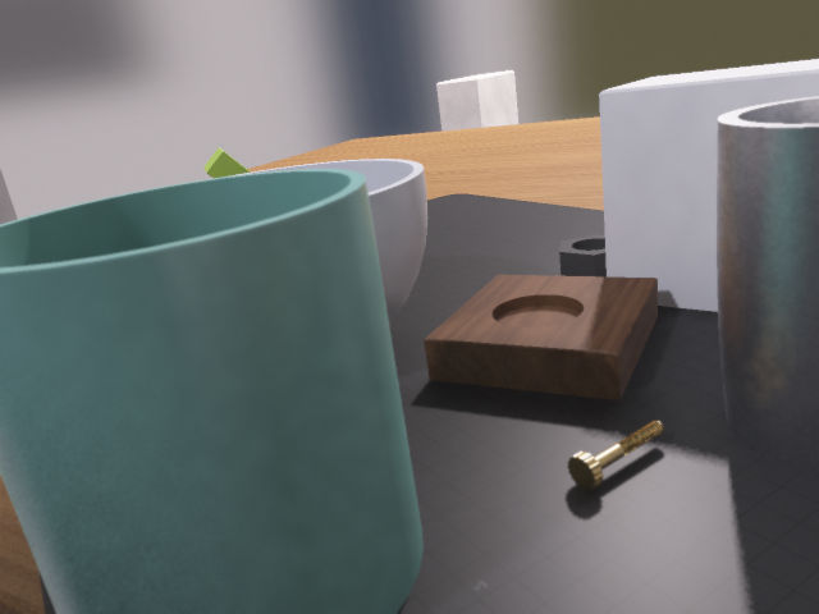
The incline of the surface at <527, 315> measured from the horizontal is 0 deg.
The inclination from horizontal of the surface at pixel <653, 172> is 90 deg.
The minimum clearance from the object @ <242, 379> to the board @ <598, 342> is 59 mm.
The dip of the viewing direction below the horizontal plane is 19 deg.
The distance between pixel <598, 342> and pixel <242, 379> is 143 mm.
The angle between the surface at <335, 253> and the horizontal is 90 deg.
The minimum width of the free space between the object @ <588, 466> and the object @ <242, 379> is 42 mm.
